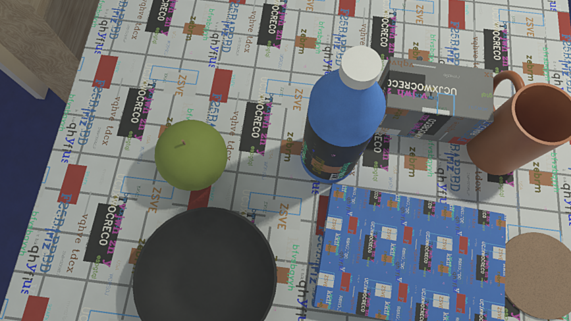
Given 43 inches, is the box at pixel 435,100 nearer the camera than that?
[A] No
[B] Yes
B
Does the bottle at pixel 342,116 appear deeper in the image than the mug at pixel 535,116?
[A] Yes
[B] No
B
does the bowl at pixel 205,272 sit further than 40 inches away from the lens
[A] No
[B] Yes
A
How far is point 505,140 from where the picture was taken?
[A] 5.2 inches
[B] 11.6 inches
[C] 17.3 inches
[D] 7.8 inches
C
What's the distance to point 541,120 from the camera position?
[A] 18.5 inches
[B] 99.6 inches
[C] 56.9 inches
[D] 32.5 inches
A
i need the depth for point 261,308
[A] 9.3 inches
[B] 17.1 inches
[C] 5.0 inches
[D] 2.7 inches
B
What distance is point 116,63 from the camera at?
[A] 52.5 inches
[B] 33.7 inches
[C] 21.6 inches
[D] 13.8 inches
C
